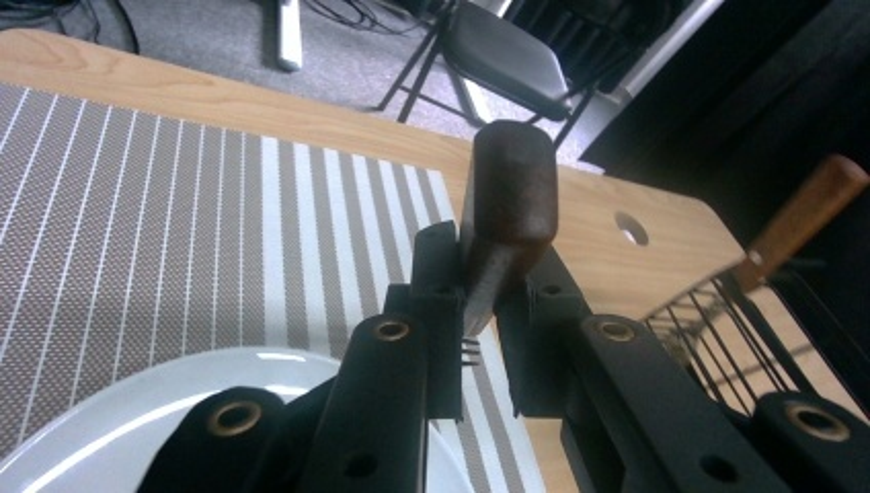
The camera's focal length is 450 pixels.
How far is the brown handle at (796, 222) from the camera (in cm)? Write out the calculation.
Actual span ≈ 1.9 cm
Edge pixels: (782, 208), (811, 237)
Span in the image = √((811 - 782)² + (237 - 208)²) = 41 px
Depth = focal length × actual span / span in the image = 450 × 1.9 / 41 = 20.9 cm
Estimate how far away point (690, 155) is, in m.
1.487
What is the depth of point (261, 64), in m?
1.327
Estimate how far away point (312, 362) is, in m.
0.219
